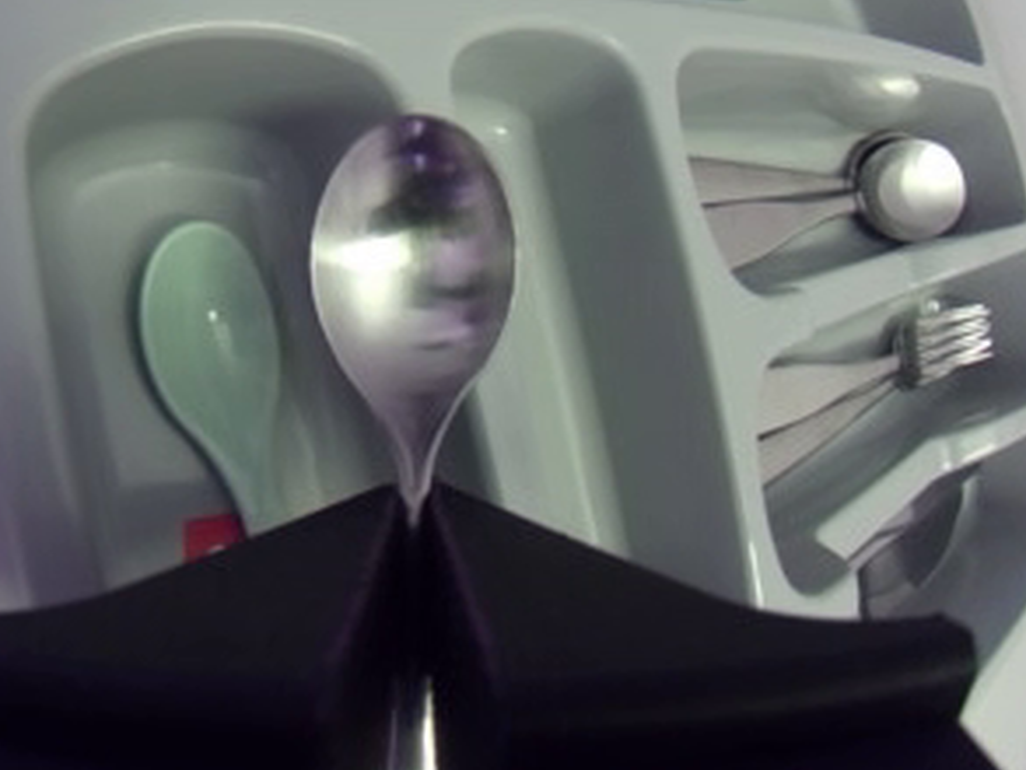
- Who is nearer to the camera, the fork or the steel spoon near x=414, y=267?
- the steel spoon
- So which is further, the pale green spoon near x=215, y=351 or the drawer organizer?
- the pale green spoon
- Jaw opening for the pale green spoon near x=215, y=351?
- 23 mm
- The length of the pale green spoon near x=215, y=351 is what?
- 40 mm
